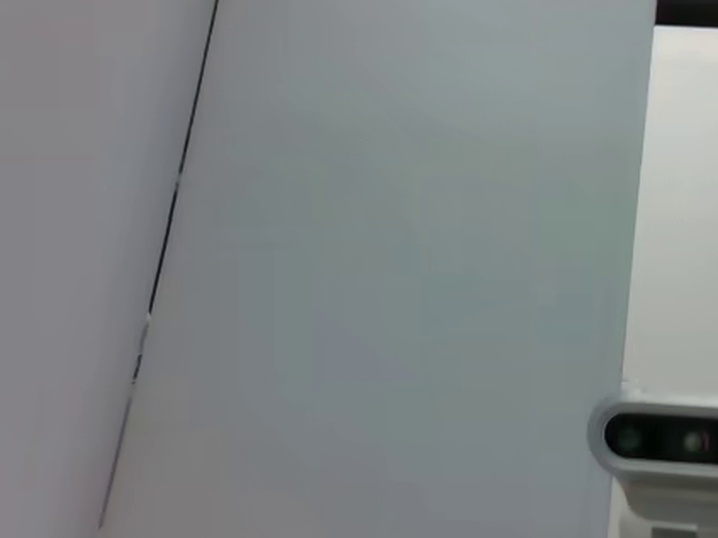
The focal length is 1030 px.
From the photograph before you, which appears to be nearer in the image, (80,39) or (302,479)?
(80,39)

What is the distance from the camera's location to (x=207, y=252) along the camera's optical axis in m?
0.904

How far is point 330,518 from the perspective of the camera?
0.817 m

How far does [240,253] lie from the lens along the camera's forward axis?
0.897m

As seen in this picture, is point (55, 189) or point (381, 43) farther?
point (381, 43)

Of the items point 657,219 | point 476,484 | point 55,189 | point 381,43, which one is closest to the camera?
point 55,189

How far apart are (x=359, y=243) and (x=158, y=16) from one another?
0.801 feet

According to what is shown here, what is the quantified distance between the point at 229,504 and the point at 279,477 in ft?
0.146

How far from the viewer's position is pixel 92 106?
735mm

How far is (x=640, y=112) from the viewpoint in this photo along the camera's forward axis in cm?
86.3

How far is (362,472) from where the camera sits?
0.823 metres

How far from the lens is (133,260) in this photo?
0.847 metres

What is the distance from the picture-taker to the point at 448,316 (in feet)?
2.774

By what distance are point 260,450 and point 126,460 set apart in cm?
11.2

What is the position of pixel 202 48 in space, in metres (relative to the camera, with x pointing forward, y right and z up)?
(0.943, -0.141, 0.200)

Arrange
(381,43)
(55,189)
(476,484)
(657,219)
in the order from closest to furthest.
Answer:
(55,189), (476,484), (381,43), (657,219)

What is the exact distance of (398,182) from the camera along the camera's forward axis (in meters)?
0.887

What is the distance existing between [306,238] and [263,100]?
0.454 feet

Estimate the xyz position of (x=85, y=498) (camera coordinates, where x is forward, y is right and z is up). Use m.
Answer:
(0.816, -0.209, -0.176)

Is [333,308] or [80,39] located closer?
[80,39]

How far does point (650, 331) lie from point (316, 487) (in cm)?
179.2

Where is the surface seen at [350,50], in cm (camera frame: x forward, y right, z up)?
(92.9, -0.8, 19.7)

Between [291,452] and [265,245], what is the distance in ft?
0.588
